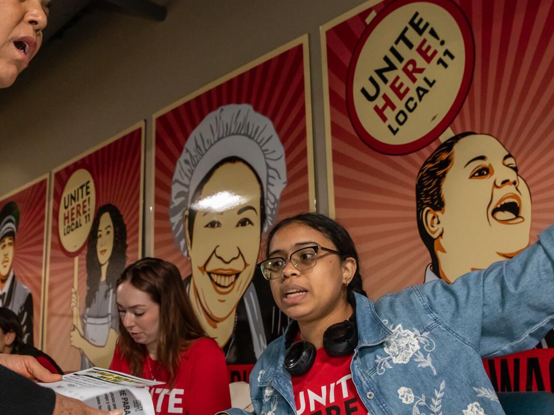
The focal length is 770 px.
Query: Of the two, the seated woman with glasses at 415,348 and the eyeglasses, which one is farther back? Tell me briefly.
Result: Probably the eyeglasses.
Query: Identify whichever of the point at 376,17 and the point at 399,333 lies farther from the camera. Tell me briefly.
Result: That's the point at 376,17.
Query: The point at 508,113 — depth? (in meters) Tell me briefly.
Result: The camera is 1.62 meters from the point at 508,113.
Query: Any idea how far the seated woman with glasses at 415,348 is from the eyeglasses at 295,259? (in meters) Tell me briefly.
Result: I get 0.30 meters.
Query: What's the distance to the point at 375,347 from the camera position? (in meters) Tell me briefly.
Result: I'd estimate 1.27 meters.
